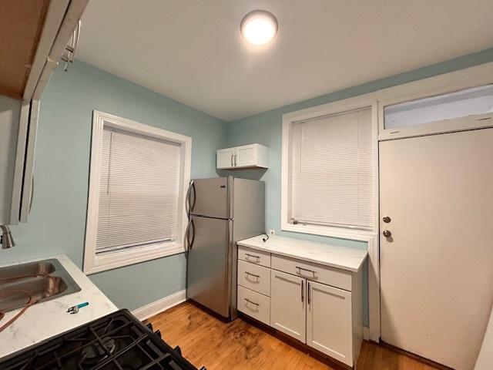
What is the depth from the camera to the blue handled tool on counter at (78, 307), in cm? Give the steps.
Edge pixels: (66, 312), (89, 302)
True size across the line of sight ≈ 11.3 cm
Size in the image = √((89 - 66)² + (312 - 302)²) = 25 px
Focal length ≈ 200 px
Depth = focal length · true size / size in the image = 200 · 11.3 / 25 = 90.4 cm
